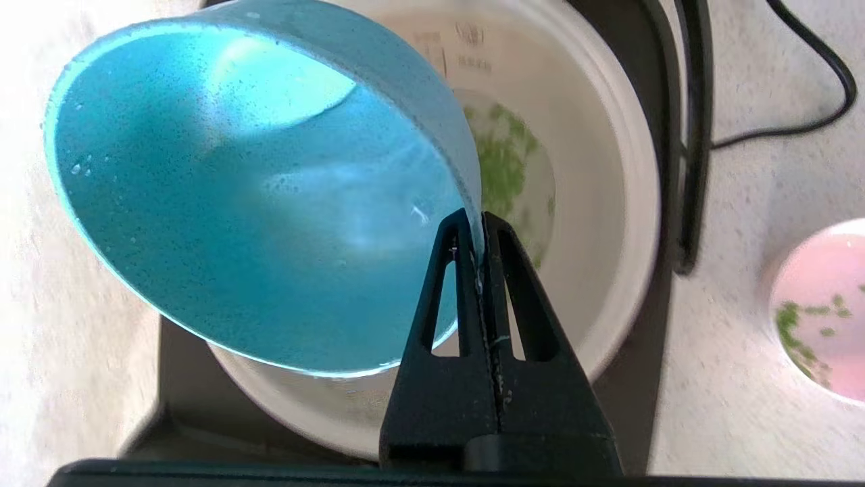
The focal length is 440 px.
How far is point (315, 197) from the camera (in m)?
0.159
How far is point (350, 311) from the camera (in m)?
0.151
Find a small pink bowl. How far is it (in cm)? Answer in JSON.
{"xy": [822, 312], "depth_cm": 30.5}
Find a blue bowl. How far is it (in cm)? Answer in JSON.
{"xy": [251, 197], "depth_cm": 15.1}
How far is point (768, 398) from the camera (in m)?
0.319
